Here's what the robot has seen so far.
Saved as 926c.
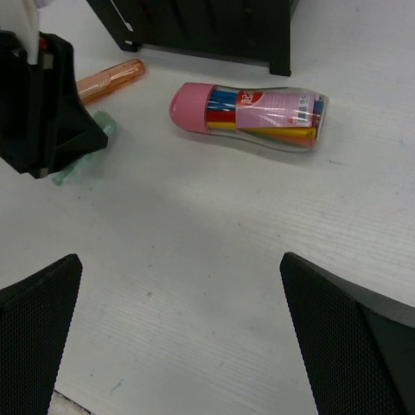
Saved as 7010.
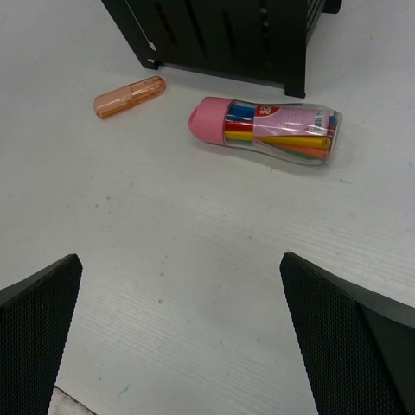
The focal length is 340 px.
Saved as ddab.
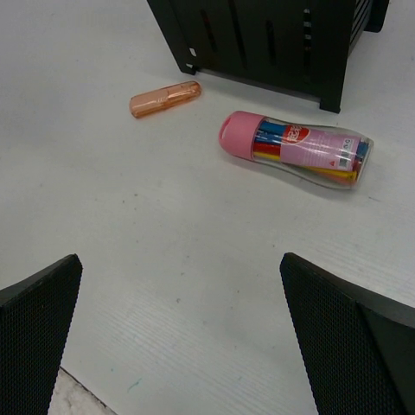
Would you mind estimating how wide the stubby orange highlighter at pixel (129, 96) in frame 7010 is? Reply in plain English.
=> The physical width of the stubby orange highlighter at pixel (129, 96) in frame 7010 comes out to 1.0 inches.
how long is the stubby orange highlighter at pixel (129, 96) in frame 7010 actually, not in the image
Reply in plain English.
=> Taking its longest dimension, the stubby orange highlighter at pixel (129, 96) in frame 7010 measures about 3.4 inches.
